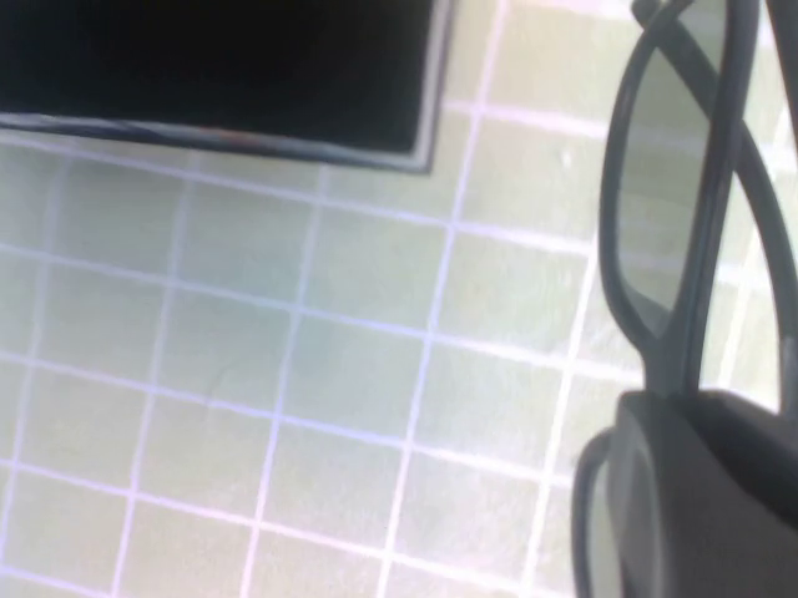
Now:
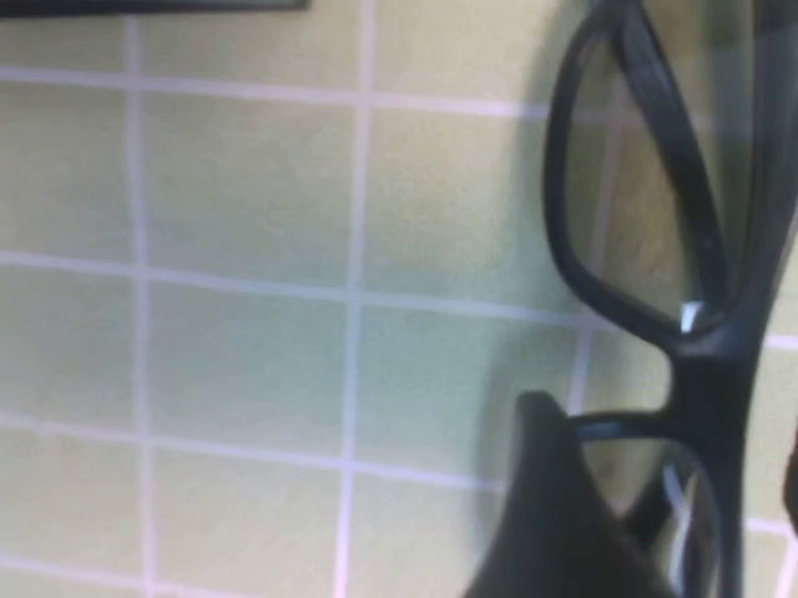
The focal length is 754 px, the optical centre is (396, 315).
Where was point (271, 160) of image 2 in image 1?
[392, 253]
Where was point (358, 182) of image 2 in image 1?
[443, 271]
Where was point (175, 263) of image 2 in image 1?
[322, 307]
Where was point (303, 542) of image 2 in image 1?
[373, 499]
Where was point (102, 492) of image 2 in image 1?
[244, 453]
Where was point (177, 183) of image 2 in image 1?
[333, 260]
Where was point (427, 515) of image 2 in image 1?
[457, 486]
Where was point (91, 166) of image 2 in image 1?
[283, 244]
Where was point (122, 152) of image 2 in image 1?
[304, 238]
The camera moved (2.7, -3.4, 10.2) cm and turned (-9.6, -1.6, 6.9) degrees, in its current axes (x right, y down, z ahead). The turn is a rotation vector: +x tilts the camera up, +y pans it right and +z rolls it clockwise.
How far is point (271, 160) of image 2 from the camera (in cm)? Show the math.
Same point in image 1: (392, 253)
Lens distortion: small
Corrected for the turn = (392, 253) rotated by (9.6, 1.6, -6.9) degrees = (398, 123)
Disparity in x = 398 - 271 = 127 px
Pixels from centre = 398 - 396 = 2 px
Depth = (focal length * move right - pixels from centre * move ahead) / disparity = (754 * 2.7 - 2 * 10.2) / 127 = (2035.8 - 20.4) / 127 = 2015.4 / 127 = 15.9 cm
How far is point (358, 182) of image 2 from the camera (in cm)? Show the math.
Same point in image 1: (443, 271)
Lens distortion: small
Corrected for the turn = (443, 271) rotated by (9.6, 1.6, -6.9) degrees = (452, 135)
Disparity in x = 452 - 358 = 94 px
Pixels from centre = 452 - 396 = 56 px
Depth = (focal length * move right - pixels from centre * move ahead) / disparity = (754 * 2.7 - 56 * 10.2) / 94 = (2035.8 - 571.2) / 94 = 1464.6 / 94 = 15.6 cm
